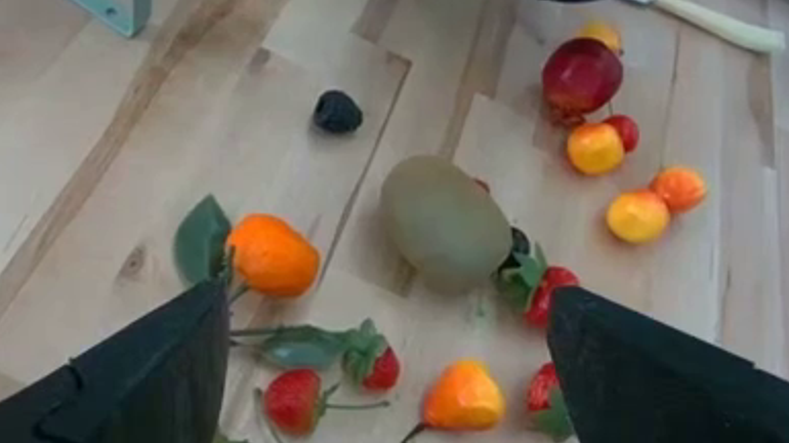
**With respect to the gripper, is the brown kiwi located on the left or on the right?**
Right.

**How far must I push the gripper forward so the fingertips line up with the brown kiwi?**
7.8 inches.

